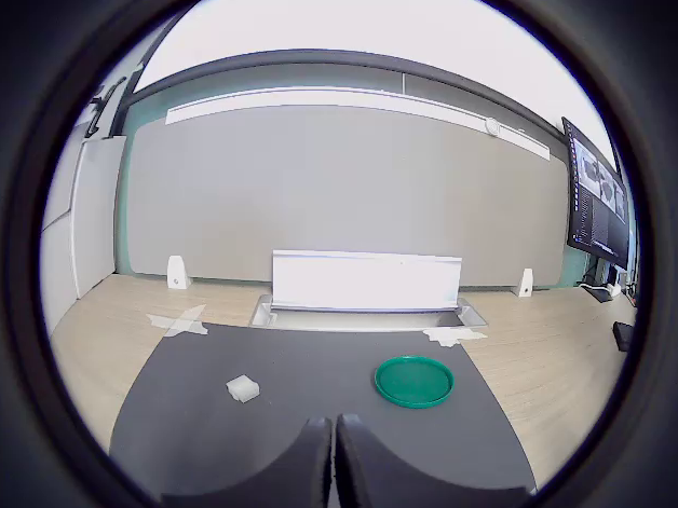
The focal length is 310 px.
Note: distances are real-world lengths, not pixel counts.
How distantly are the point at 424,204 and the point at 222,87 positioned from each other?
0.455 m

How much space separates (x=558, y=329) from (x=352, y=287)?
0.397 metres

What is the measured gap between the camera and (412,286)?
0.497m

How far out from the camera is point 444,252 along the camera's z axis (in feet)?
1.649

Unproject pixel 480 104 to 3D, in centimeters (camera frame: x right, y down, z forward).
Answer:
(30.2, -32.9, 49.0)

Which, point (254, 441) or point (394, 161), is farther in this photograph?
point (394, 161)

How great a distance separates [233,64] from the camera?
385mm

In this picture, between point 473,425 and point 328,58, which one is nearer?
point 473,425

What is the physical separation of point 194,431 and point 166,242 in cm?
39.0

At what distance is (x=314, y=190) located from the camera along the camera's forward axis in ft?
1.522

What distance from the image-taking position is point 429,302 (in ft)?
1.643

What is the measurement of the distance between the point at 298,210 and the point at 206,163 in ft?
0.599

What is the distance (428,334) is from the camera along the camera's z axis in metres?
0.384

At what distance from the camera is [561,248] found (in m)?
0.518

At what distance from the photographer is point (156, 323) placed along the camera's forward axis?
0.351 meters

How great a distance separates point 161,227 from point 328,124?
13.60 inches

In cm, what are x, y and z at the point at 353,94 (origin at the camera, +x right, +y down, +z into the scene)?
(2.2, -25.7, 42.0)

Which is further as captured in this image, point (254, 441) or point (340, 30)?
point (340, 30)

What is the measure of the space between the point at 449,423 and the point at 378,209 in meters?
0.345

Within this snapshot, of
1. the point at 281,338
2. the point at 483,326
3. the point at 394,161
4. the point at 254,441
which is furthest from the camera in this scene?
the point at 394,161

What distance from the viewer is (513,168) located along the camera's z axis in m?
0.464

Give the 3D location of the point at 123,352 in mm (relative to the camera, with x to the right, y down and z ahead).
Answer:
(-282, 123, 256)

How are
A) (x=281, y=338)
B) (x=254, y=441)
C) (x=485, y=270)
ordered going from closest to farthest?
(x=254, y=441)
(x=281, y=338)
(x=485, y=270)
